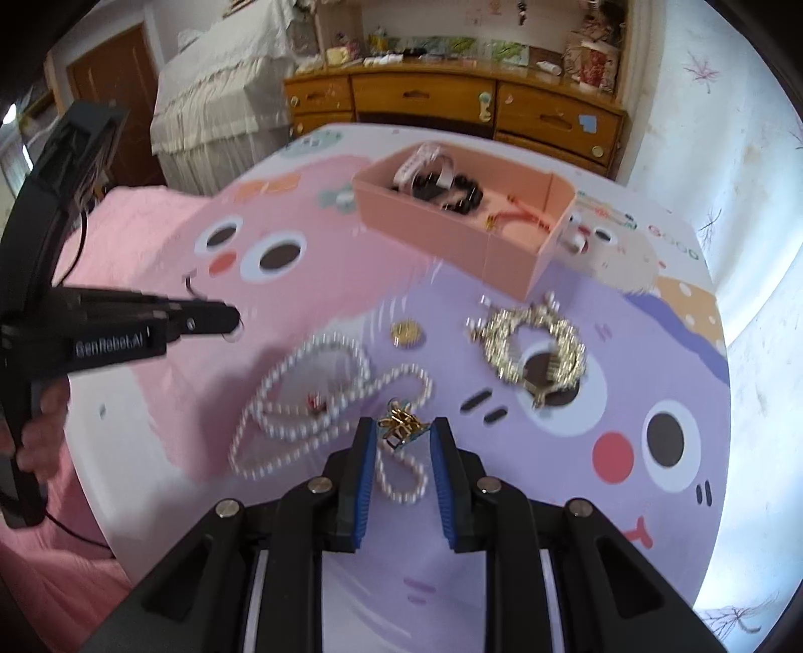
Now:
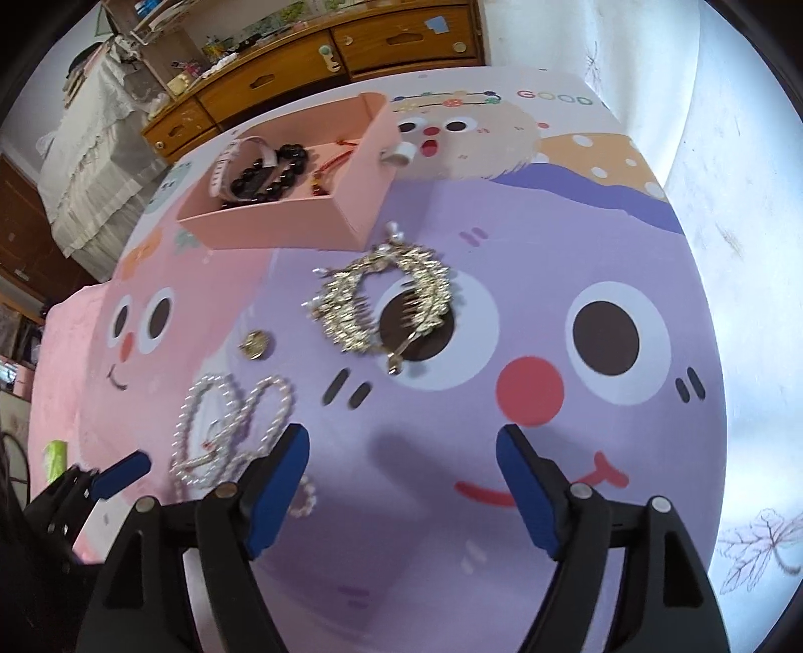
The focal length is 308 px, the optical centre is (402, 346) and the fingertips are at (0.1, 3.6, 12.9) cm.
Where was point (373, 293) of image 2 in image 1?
[524, 340]
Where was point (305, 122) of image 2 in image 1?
[491, 167]
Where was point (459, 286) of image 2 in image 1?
[587, 364]
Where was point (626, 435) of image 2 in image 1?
[659, 511]
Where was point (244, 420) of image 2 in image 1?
[370, 393]
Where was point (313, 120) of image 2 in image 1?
[498, 169]
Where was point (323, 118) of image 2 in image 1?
[504, 172]
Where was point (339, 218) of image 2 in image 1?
[527, 271]
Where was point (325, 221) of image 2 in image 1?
[509, 266]
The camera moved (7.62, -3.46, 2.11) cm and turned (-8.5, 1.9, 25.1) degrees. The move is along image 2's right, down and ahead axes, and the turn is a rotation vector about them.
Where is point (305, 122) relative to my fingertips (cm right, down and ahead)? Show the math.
Same point in image 1: (491, 167)
Lens distortion: too large to triangulate
Depth by eye ≈ 21.3 cm
Right of the camera ≈ -8.8 cm
Down from the camera ≈ -20.2 cm
From the fingertips = (right, down, depth) - fingertips = (-8.8, -20.2, 21.3) - (0.1, 3.6, 12.9) = (-8.9, -23.8, 8.4) cm
Is that point where the fingertips would close? no
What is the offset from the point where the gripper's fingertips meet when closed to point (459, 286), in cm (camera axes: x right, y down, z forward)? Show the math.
Same point in image 1: (587, 364)
Lens distortion: too large to triangulate
Depth by eye ≈ 16.0 cm
Right of the camera = (x - centre x) * depth / focal length = (459 - 402) * 16.0 / 308 = 3.0 cm
Down from the camera = (y - centre y) * depth / focal length = (286 - 346) * 16.0 / 308 = -3.1 cm
From the fingertips = (right, down, depth) - fingertips = (3.0, -3.1, 16.0) - (0.1, 3.6, 12.9) = (2.9, -6.7, 3.1) cm
Is that point where the fingertips would close? no
